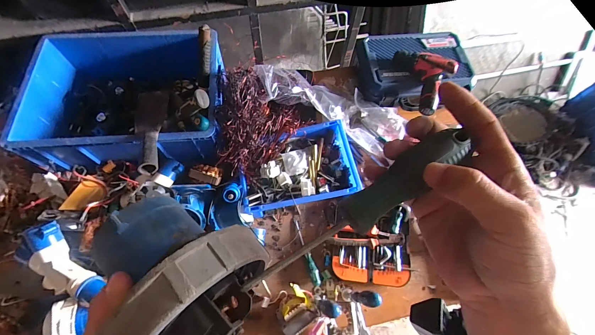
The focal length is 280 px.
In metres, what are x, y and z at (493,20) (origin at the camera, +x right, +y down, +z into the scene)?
(1.121, -0.842, 1.591)

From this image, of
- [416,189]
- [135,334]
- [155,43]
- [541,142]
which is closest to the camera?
[135,334]

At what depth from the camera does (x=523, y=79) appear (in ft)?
6.09

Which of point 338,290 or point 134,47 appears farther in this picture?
point 134,47

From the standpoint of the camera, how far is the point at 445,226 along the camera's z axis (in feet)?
0.68

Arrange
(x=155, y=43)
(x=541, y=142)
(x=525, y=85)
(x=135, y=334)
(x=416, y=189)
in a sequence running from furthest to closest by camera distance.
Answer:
(x=525, y=85) → (x=541, y=142) → (x=155, y=43) → (x=416, y=189) → (x=135, y=334)

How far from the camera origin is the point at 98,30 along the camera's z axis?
0.80 meters

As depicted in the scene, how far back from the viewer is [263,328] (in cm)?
67.9

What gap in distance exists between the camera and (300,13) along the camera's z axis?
4.013ft

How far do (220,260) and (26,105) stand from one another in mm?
850

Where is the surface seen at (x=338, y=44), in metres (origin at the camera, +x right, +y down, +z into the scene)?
(0.203, -0.608, 1.377)

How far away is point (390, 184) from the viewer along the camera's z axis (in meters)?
0.20

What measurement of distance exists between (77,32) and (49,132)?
302 mm

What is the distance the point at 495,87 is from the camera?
1.82 meters

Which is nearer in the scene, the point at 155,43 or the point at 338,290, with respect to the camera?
the point at 338,290

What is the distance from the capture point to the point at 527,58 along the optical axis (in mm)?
1759

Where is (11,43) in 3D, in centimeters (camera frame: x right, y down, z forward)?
(-144.0, -62.1, 139.9)

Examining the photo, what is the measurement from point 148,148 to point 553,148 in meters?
2.08

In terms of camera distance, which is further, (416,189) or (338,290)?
(338,290)

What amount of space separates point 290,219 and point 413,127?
0.61m

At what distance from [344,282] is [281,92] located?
21.19 inches

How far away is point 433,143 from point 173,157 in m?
0.72

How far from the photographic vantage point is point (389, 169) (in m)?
0.20
